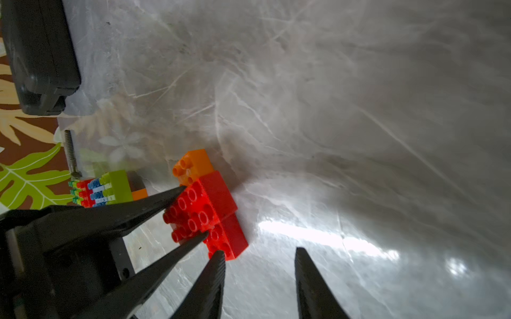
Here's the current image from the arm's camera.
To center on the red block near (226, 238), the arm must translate left.
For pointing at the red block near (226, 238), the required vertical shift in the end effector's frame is down.
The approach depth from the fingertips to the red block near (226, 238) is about 4.1 cm.
